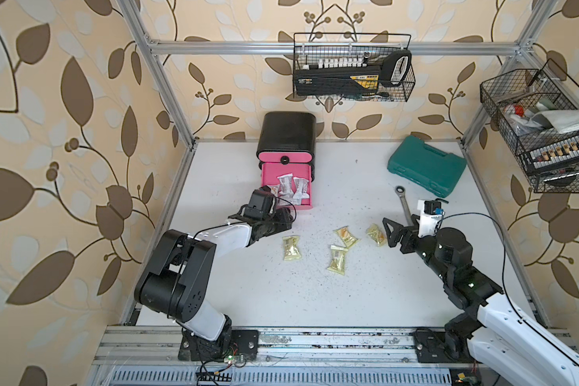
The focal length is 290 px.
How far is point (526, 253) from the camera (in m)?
0.940
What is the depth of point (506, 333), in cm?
52.2
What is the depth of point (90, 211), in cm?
72.5
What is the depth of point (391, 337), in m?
0.771
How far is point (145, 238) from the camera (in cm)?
97.4
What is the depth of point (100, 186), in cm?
75.7
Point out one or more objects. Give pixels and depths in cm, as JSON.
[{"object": "green plastic tool case", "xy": [438, 170], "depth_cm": 109.2}, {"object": "black yellow tool box", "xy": [351, 80], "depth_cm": 84.0}, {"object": "silver ratchet wrench", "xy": [400, 190], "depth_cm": 106.4}, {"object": "black drawer cabinet", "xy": [291, 137], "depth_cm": 101.3}, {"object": "white paper in basket", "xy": [568, 120], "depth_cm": 63.8}]
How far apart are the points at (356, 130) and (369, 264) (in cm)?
56.3
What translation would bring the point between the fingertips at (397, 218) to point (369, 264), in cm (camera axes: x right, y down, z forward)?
-5.9, 15.5, 8.8
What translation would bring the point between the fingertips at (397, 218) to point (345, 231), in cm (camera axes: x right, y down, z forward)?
-12.6, 6.6, 13.8
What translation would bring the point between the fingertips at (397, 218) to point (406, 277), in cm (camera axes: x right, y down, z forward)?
4.7, 18.5, 6.1
